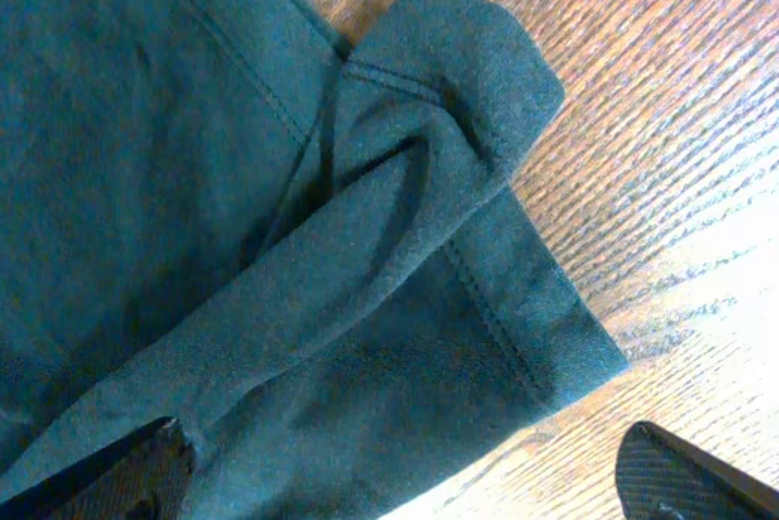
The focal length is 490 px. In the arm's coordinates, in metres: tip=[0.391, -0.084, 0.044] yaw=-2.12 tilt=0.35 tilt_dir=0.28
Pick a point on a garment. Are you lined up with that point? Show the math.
Garment: at (238, 255)
Going straight down, the gripper lands at: (448, 354)
Error right in the image ≈ -0.069 m
Error up in the image ≈ 0.026 m
Image right, in the arm's axes = (cos(yaw), sin(yaw)) = (cos(-2.12), sin(-2.12)) = (-0.522, -0.853)
Image up, in the arm's axes = (-sin(yaw), cos(yaw)) = (0.853, -0.522)
Move = error right × image right + error up × image up = -0.069 × (-0.522, -0.853) + 0.026 × (0.853, -0.522) = (0.058, 0.045) m
New position = tip + move = (0.391, -0.084) + (0.058, 0.045) = (0.449, -0.039) m
Length of the move = √(0.058² + 0.045²) = 0.073 m
Lined up (within 0.02 m)? 0.073 ≥ 0.02, so no
